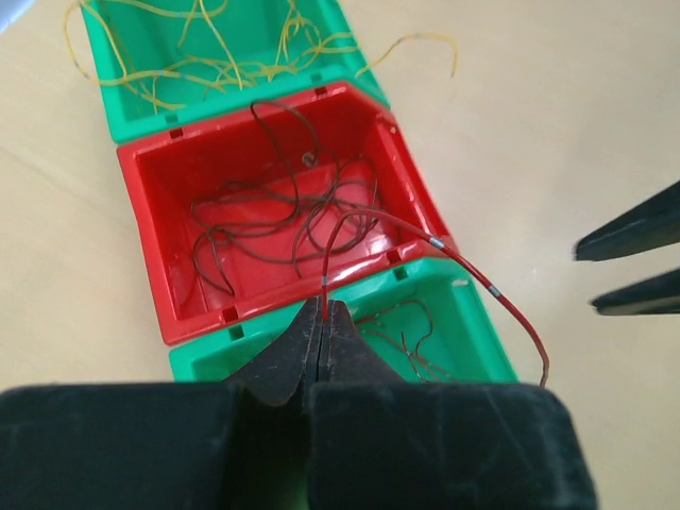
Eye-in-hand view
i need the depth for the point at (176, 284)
About 22.3 cm from the camera.
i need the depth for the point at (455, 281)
About 25.1 cm from the camera.
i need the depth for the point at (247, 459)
About 4.5 cm from the camera.
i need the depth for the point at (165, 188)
About 26.4 cm from the camera.
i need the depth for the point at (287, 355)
About 9.3 cm from the camera.
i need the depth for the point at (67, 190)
About 30.7 cm from the camera.
